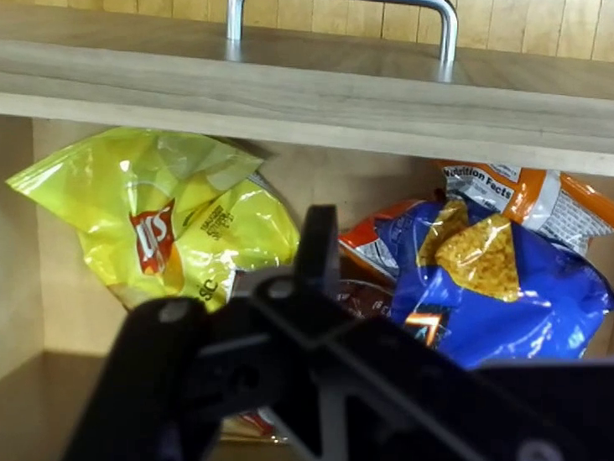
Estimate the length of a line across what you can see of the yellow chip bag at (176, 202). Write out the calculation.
Physical size ~ 10.4 cm
Opposite edges: (85, 260), (253, 155)
Size in the image = sqrt((253 - 85)**2 + (260 - 155)**2) = 198 px
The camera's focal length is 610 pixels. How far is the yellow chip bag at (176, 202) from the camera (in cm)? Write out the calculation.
Distance from the camera = focal length * physical size / size in the image = 610 * 10.4 / 198 = 32.0 cm
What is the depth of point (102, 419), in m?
0.082
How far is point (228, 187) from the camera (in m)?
0.332
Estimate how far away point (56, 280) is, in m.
0.365
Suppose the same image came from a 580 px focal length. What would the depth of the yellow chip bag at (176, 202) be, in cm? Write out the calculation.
Distance from the camera = focal length * physical size / size in the image = 580 * 10.4 / 198 = 30.5 cm
